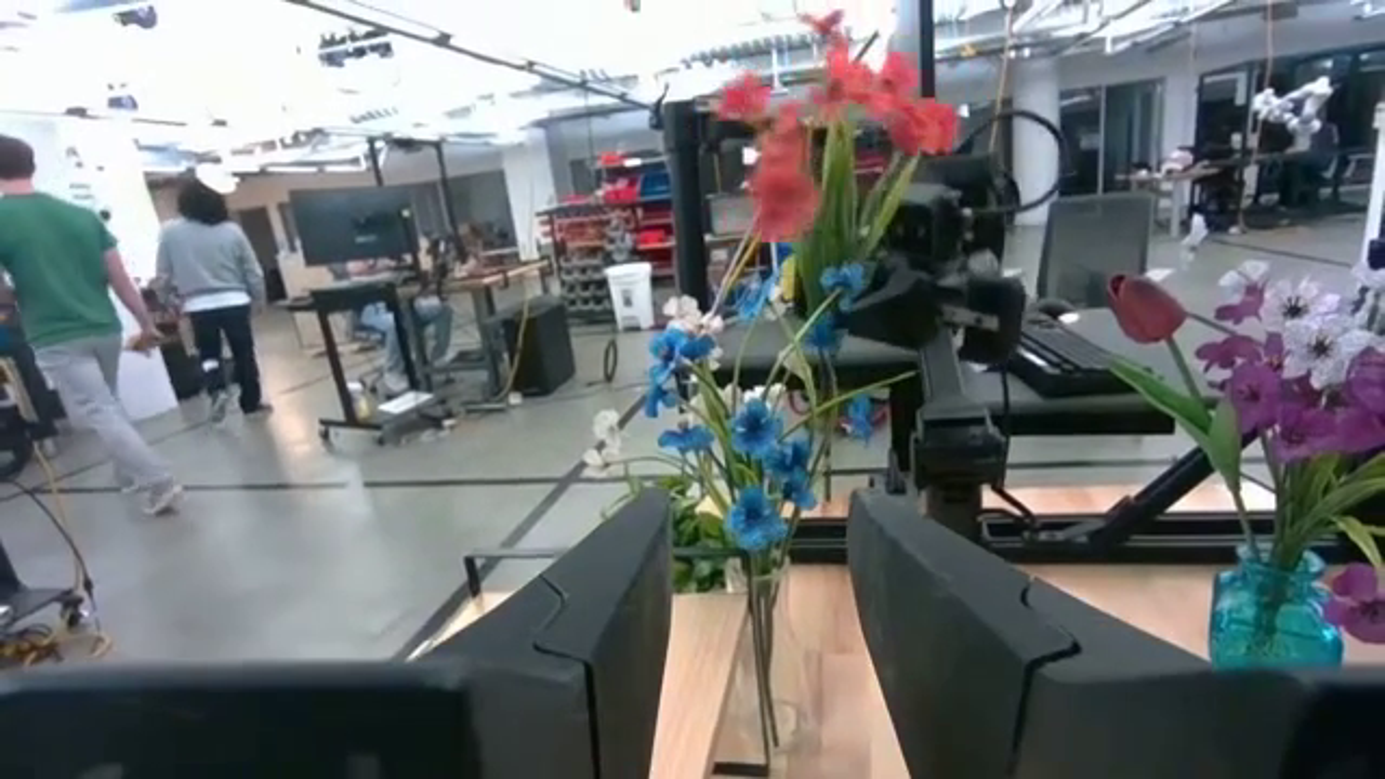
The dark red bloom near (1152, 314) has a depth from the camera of 42 cm.
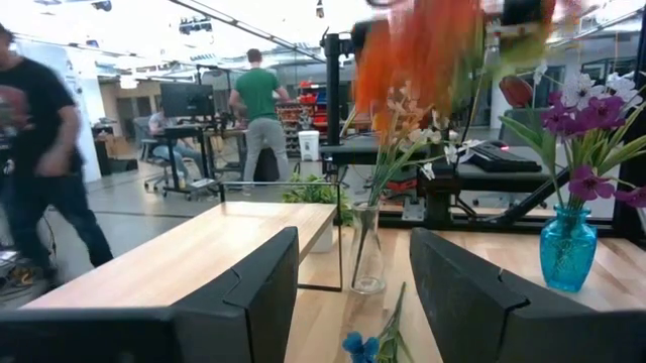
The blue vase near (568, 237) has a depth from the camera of 49 cm.
